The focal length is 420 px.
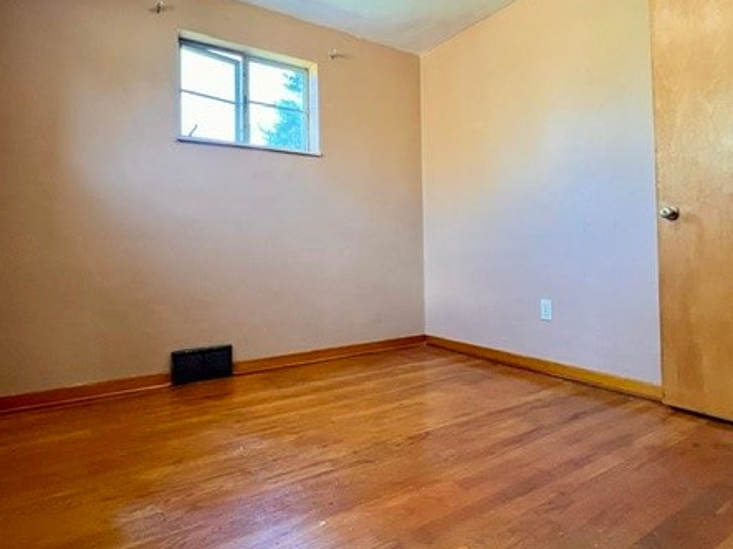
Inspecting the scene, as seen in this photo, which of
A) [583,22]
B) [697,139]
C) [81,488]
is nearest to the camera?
[81,488]

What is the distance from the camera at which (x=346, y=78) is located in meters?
2.96

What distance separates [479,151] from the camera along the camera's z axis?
298 centimetres

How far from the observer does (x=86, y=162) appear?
2024mm

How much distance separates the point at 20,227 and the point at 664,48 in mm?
3191

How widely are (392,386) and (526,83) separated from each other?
6.63 ft

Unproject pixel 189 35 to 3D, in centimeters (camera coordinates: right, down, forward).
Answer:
(-107, -144, 230)

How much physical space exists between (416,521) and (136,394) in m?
1.66

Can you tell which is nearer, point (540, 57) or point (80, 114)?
point (80, 114)

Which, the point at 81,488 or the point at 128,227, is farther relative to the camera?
the point at 128,227

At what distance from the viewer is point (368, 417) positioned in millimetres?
1963

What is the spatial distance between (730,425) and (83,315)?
296 cm

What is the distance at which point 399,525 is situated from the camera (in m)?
1.20

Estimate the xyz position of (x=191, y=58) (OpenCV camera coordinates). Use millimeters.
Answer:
(-1081, -1329, 2358)

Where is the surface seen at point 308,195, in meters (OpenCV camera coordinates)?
(-0.41, -0.55, 2.83)

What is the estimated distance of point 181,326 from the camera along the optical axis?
2.37m

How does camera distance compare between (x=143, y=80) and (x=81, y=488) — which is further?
(x=143, y=80)

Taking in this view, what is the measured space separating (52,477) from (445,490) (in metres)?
1.27

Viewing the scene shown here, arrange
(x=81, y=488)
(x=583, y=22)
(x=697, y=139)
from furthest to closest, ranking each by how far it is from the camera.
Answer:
(x=583, y=22), (x=697, y=139), (x=81, y=488)

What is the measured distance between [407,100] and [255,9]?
4.43ft

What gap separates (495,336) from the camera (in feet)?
9.80

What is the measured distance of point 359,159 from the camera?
307 cm

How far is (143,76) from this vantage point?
2.14 meters
